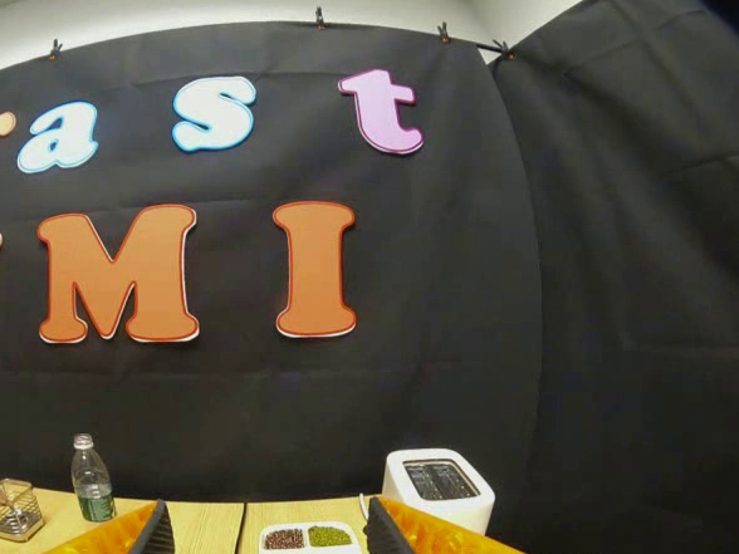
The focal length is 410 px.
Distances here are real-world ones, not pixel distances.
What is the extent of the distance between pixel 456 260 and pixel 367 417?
424 mm

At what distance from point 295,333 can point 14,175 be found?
784mm

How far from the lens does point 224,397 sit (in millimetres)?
698

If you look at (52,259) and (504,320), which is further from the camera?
(504,320)

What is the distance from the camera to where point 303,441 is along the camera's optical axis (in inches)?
28.56

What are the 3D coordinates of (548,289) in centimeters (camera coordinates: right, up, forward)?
(45.6, -1.9, 94.3)

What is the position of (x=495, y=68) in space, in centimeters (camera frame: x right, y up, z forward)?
(45.6, 76.0, 108.6)

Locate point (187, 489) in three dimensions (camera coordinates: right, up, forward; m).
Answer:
(-0.344, -0.484, 0.641)

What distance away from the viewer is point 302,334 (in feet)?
2.50

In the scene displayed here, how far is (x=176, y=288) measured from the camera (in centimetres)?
70.8

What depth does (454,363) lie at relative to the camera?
2.762 ft

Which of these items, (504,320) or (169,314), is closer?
(169,314)

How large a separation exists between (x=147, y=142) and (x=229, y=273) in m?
0.39

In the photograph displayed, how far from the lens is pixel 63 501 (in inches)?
19.21

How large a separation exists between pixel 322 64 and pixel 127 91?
0.48m

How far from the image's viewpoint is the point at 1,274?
59.4 cm

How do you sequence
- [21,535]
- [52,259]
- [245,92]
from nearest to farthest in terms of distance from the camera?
[21,535]
[52,259]
[245,92]

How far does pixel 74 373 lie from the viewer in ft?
2.03

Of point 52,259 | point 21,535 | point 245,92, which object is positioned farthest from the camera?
point 245,92

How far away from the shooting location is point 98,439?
607mm

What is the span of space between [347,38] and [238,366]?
101.1 centimetres

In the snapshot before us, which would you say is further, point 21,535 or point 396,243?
point 396,243

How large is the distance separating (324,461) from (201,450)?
9.91 inches
